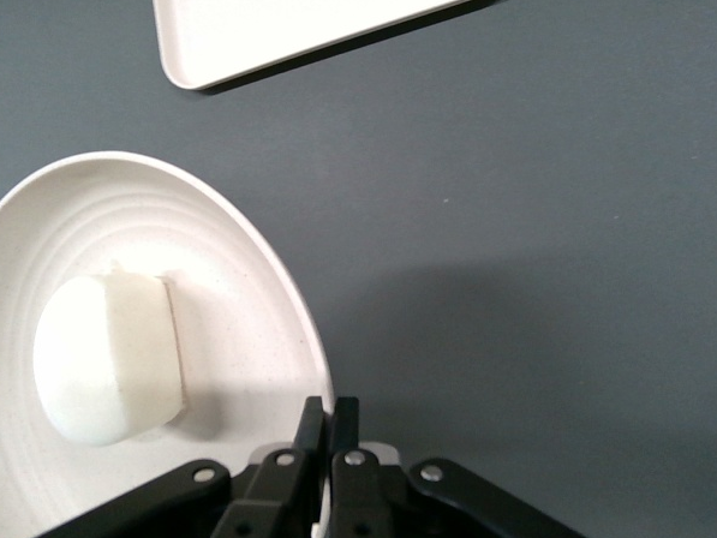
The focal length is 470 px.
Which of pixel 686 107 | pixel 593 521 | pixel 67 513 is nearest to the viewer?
pixel 67 513

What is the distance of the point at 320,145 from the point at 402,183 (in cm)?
7.2

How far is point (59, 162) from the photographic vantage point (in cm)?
17.7

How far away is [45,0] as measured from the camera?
442 mm

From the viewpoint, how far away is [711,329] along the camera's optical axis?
275mm

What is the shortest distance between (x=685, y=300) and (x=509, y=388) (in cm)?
11.8

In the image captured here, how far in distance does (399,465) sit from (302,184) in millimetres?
267

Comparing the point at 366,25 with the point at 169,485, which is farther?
the point at 366,25

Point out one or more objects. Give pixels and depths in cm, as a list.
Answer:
- bun (108,359): 16.0 cm

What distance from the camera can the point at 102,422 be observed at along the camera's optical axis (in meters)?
0.161

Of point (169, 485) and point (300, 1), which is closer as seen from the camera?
point (169, 485)

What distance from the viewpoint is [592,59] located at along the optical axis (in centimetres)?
28.9

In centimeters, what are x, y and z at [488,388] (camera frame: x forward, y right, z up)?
(32.0, 8.9, -8.2)

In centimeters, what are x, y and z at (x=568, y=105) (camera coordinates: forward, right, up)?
(29.4, 13.3, 10.4)

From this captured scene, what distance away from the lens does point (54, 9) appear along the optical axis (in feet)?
1.439

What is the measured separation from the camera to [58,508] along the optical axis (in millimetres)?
217

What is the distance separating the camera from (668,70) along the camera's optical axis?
10.85 inches

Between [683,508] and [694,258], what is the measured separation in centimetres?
15.3
